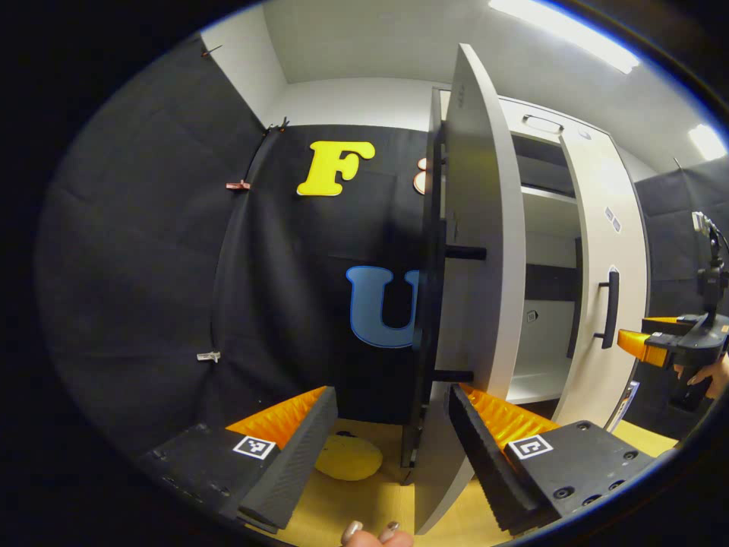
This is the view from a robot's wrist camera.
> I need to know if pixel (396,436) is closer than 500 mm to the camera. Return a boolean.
False
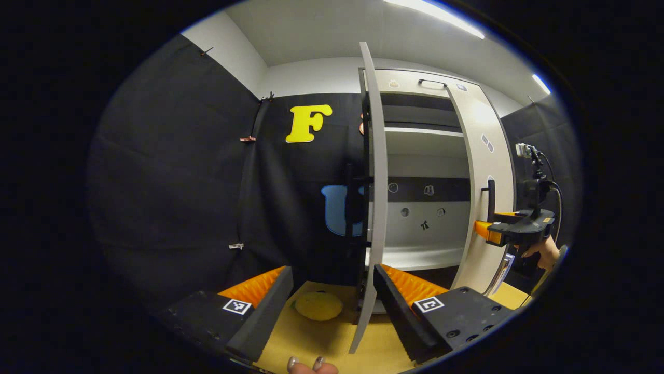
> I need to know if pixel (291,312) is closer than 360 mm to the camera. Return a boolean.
False
